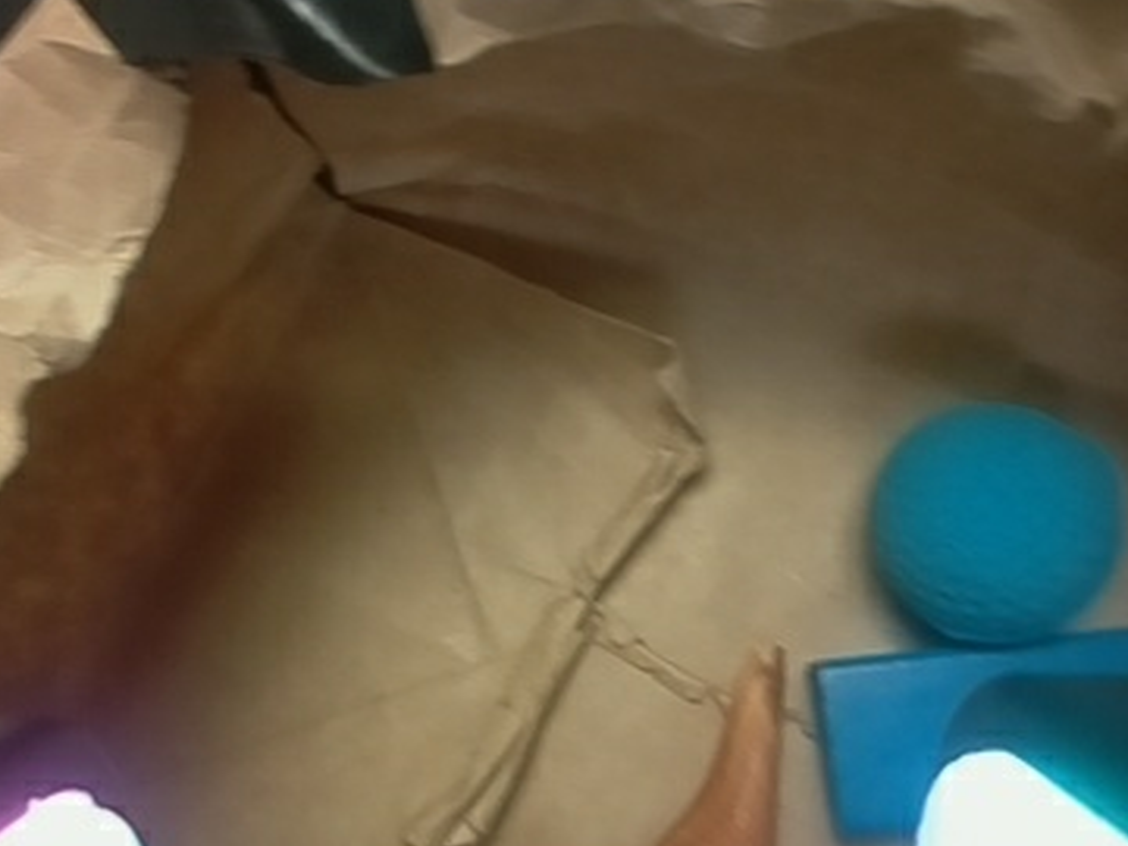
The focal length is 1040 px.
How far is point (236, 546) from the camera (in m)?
0.217
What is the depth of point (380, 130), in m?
0.195
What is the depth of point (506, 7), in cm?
12.0
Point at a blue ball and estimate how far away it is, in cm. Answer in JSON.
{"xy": [997, 499], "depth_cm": 17.0}
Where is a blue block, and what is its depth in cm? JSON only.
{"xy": [885, 703], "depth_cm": 17.4}
